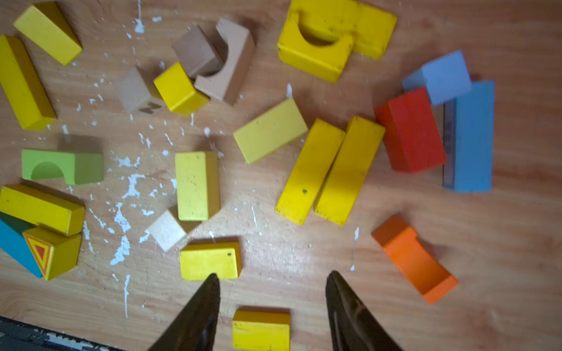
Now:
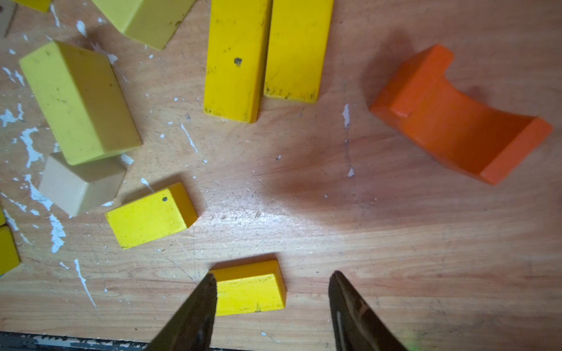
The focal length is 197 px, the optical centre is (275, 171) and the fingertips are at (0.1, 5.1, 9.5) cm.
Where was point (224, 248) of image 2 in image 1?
[253, 296]
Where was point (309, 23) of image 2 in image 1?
[349, 187]
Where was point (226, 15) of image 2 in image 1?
[304, 166]
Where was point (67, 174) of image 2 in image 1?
[175, 224]
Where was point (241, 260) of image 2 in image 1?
[263, 308]
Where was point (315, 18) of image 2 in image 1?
[353, 185]
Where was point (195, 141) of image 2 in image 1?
[257, 219]
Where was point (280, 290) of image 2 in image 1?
[289, 338]
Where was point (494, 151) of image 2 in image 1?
[432, 285]
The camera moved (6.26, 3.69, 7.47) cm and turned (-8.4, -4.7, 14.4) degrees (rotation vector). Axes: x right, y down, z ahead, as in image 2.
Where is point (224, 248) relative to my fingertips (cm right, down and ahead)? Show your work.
Match in image 1: (253, 296)
Lens distortion: small
Without the rotation = (253, 296) rotated by (8.4, 4.7, -14.4) degrees = (296, 258)
Shift in x = 296 - 224 = 72 px
Pixels from centre = 296 - 275 = 21 px
Depth = (focal length · move right - pixels from centre · move ahead) / shift = (197 · 6.26 - 21 · 7.47) / 72 = (1233.22 - 156.87) / 72 = 1076.35 / 72 = 14.9 cm
Right of the camera ≈ -3.9 cm
Down from the camera ≈ 5.4 cm
Offset = (right, down, depth) - fingertips = (-3.9, 5.4, 14.9) - (0.1, 5.1, 9.5) = (-4.0, 0.3, 5.4) cm
Would closing now pinch that exact spot? no
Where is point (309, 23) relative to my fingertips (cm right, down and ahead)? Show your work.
Match in image 1: (349, 187)
Lens distortion: small, but non-square pixels can throw off triangulation
Estimated depth ≈ 9.9 cm
Right of the camera ≈ 1.7 cm
Down from the camera ≈ -7.0 cm
Offset = (right, down, depth) - fingertips = (1.7, -7.0, 9.9) - (0.1, 5.1, 9.5) = (1.6, -12.1, 0.4) cm
Would closing now pinch that exact spot? no
